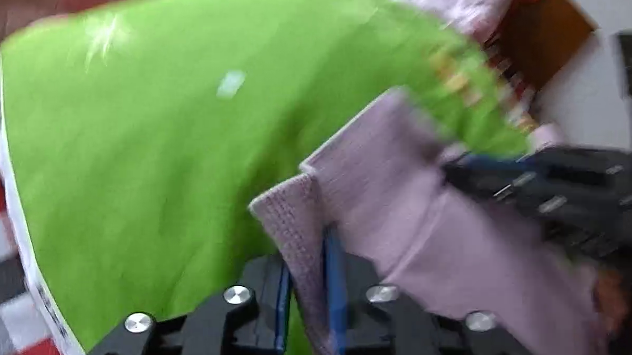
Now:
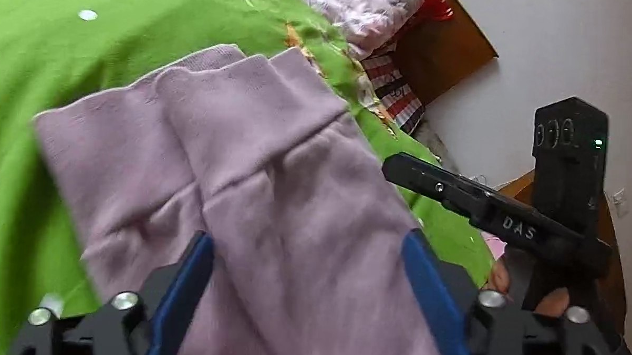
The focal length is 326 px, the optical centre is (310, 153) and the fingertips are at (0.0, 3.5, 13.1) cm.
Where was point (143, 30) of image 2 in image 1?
[303, 94]
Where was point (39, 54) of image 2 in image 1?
[184, 143]
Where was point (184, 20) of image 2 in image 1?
[340, 73]
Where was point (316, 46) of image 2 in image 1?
[467, 66]
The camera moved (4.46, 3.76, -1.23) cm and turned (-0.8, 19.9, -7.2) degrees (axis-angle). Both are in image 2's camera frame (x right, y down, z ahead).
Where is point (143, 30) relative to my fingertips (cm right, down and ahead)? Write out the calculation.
In image 1: (303, 94)
Lens distortion: too large to triangulate
Depth by eye ≈ 16.8 cm
Right of the camera ≈ -10.1 cm
Down from the camera ≈ -7.4 cm
Offset = (right, down, depth) − fingertips = (-10.1, -7.4, 16.8) − (0.0, 3.5, 13.1) = (-10.1, -10.9, 3.7) cm
Would the fingertips close on that exact spot? no
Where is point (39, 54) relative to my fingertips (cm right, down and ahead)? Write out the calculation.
In image 1: (184, 143)
Lens distortion: too large to triangulate
Depth by eye ≈ 11.9 cm
Right of the camera ≈ -14.1 cm
Down from the camera ≈ -5.2 cm
Offset = (right, down, depth) − fingertips = (-14.1, -5.2, 11.9) − (0.0, 3.5, 13.1) = (-14.1, -8.7, -1.2) cm
Would the fingertips close on that exact spot? no
